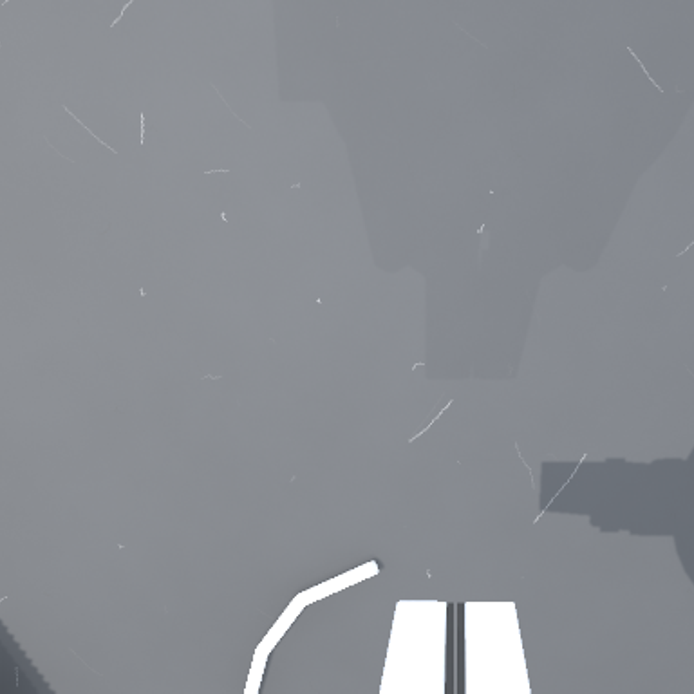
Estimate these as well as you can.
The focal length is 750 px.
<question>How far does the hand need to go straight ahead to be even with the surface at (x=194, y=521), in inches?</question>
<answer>2.6in</answer>
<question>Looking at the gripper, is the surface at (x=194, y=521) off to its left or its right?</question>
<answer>Left</answer>
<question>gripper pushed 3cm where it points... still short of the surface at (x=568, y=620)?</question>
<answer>Yes</answer>
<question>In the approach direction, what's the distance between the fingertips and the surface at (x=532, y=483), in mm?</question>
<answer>66mm</answer>
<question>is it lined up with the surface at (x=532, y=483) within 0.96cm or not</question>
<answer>No</answer>
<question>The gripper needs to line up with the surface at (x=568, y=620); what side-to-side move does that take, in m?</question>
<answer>0.034m right</answer>
